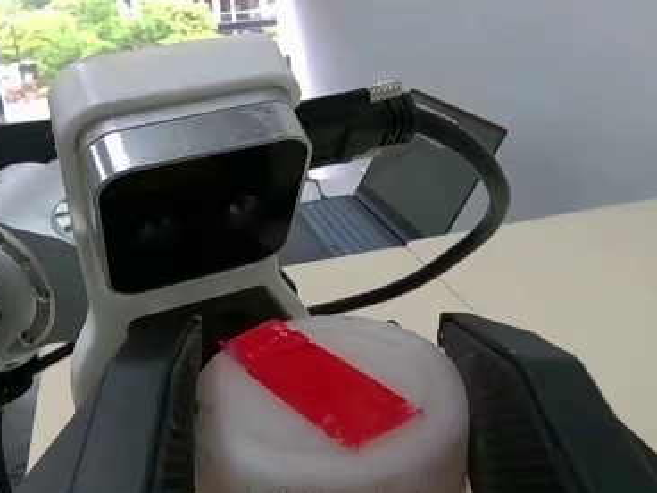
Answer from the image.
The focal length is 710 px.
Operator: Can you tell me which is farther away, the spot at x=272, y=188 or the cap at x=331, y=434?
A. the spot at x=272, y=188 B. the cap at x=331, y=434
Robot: A
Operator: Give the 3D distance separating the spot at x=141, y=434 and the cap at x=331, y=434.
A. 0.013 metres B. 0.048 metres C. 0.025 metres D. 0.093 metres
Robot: C
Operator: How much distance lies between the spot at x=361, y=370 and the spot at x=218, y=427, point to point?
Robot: 0.019 metres
